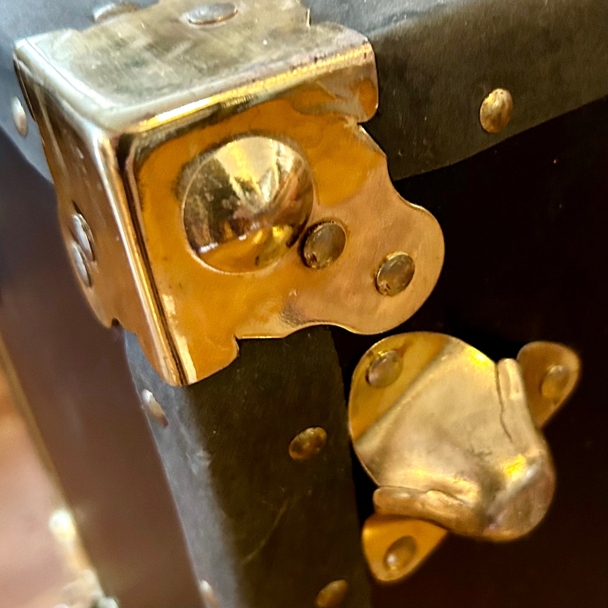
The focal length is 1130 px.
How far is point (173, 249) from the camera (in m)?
0.215
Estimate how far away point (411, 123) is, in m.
0.241
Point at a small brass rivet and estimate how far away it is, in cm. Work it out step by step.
Location: (83, 236)
Endpoints: (75, 213), (91, 261)
Apparent span = sqrt((91 - 75)^2 + (261 - 213)^2) = 51 px
Real span ≈ 1.0 cm
Depth = focal length * real span / apparent span = 1130 * 1.0 / 51 = 22.2 cm
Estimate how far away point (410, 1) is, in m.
0.240
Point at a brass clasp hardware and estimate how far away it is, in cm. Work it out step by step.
Location: (452, 441)
Endpoints: (370, 569), (531, 343)
Apparent span = sqrt((531 - 370)^2 + (569 - 343)^2) = 277 px
Real span ≈ 7.0 cm
Depth = focal length * real span / apparent span = 1130 * 7.0 / 277 = 28.6 cm
